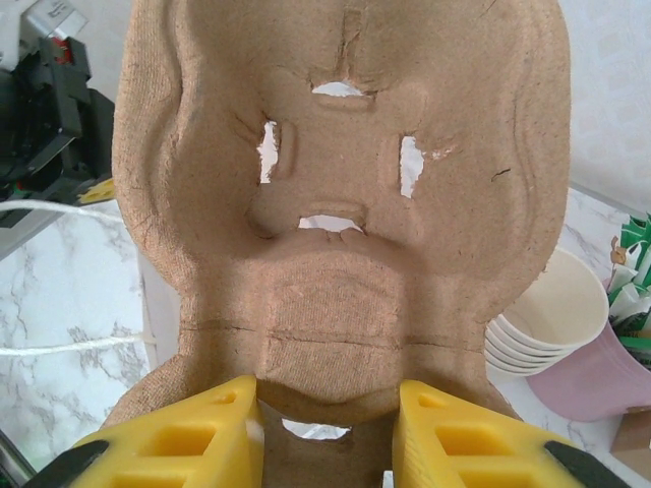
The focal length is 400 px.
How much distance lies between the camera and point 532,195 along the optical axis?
92mm

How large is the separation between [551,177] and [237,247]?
7.6 centimetres

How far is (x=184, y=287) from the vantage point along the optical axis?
88 millimetres

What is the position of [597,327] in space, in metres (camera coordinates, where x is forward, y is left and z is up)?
(0.288, -0.197, -0.059)

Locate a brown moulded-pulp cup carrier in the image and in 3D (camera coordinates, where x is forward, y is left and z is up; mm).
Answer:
[336, 203], at (124, -3, 13)

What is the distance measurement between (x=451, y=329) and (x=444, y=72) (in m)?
0.070

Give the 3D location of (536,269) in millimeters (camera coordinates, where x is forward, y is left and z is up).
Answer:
(91, -48, -5)

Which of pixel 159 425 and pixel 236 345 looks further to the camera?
pixel 236 345

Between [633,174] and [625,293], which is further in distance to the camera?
[633,174]

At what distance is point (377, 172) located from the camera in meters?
0.128

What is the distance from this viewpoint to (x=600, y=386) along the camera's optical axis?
35.6 cm

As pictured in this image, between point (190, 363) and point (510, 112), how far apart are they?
9.4 cm

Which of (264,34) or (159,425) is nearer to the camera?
(159,425)

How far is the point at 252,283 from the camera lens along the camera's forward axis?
94mm

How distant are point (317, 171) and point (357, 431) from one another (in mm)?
74

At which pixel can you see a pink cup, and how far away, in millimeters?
(600, 381), 352 millimeters

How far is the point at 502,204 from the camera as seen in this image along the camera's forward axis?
9.5 cm

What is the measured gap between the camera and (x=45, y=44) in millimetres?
204

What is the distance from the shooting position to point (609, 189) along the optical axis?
0.601 meters
